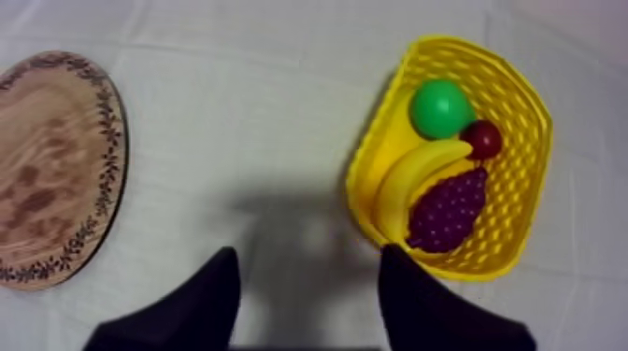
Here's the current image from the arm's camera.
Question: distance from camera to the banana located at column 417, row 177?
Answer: 36.1 cm

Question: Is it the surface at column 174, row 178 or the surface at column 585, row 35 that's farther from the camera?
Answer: the surface at column 585, row 35

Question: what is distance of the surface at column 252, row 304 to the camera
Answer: 34.3 cm

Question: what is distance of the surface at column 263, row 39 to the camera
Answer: 39.8 cm

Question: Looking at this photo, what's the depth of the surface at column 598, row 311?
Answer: 38.9 cm

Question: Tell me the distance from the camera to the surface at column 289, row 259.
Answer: 35.7 cm

